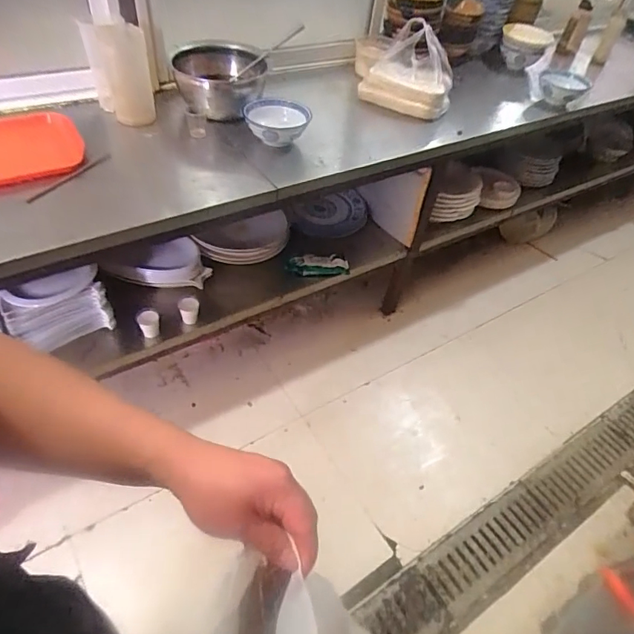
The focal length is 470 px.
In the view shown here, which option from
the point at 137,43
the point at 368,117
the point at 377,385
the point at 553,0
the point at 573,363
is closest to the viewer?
the point at 137,43

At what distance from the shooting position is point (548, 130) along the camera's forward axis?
1.674m

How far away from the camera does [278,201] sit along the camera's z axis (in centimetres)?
121.9

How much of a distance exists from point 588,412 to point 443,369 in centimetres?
58.8

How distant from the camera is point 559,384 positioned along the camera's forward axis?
1.932 metres

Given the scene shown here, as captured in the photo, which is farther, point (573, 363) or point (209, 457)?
point (573, 363)

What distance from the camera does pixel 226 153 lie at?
1237 millimetres

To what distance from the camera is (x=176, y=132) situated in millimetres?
1276

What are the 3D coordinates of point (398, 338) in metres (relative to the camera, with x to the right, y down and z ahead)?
(0.348, 0.091, 1.978)

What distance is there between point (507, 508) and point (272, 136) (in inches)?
55.48

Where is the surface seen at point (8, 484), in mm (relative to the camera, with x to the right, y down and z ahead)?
(-889, 483, 1340)

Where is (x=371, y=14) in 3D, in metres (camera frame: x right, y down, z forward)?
(0.205, -1.144, 1.763)

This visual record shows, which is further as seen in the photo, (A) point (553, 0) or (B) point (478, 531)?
(A) point (553, 0)

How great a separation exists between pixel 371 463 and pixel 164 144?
1206mm

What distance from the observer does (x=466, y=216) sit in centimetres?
181.3

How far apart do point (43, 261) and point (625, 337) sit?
2.275m

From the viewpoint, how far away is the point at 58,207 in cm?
102.9

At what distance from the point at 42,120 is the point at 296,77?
2.496ft

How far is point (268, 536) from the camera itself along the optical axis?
36.9cm

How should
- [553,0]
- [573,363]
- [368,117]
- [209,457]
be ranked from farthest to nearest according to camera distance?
1. [553,0]
2. [573,363]
3. [368,117]
4. [209,457]

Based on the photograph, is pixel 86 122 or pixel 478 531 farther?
pixel 478 531

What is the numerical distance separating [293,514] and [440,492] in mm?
1379

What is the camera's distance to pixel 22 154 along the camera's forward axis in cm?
108.1
